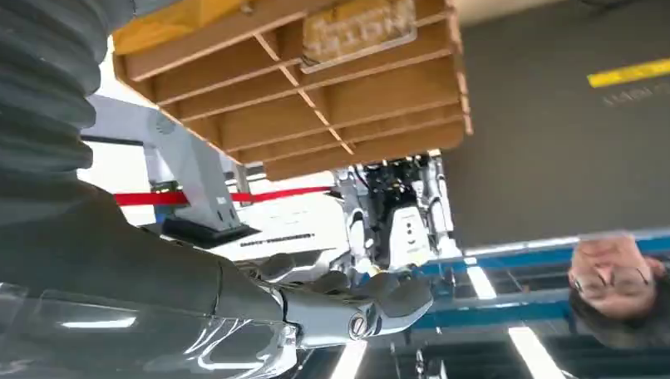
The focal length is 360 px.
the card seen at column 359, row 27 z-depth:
6 inches.
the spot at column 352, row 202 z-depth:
85 inches.
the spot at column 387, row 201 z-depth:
87 inches.
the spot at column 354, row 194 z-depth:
86 inches.
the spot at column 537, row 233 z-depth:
11 inches.
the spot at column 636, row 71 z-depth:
12 inches.
